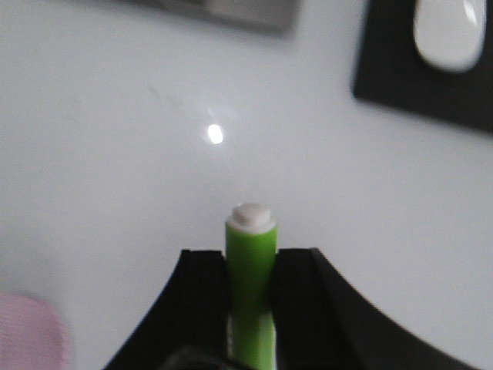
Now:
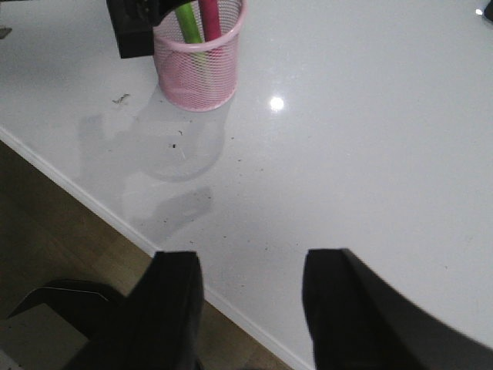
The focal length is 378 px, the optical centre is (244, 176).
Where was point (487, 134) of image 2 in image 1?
[422, 296]
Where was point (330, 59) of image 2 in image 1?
hidden
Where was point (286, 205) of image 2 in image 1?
out of view
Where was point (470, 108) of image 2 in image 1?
[389, 262]
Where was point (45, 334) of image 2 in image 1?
out of view
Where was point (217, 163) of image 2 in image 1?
out of view
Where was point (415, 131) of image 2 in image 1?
hidden
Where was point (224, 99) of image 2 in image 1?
out of view
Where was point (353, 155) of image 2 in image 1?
out of view
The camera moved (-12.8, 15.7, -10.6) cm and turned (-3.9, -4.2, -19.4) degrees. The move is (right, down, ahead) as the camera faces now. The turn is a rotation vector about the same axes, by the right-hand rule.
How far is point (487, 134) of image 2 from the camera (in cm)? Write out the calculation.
In image 1: (422, 296)
Lens distortion: small
Corrected for the turn = (422, 296) rotated by (3.9, 4.2, 19.4) degrees = (405, 329)
Shift in y = 329 − 134 = 195 px
Pixels from centre = 329 − 176 = 153 px
Depth = (focal length × move down − pixels from centre × move ahead) ÷ shift = (378 × 15.7 − 153 × (-10.6)) ÷ 195 = (5934.6 − (-1621.8)) ÷ 195 = 7556.4 ÷ 195 = 38.8 cm
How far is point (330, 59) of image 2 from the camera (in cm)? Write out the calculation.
In image 1: hidden, so can't triangulate
Depth ≈ 41.7 cm
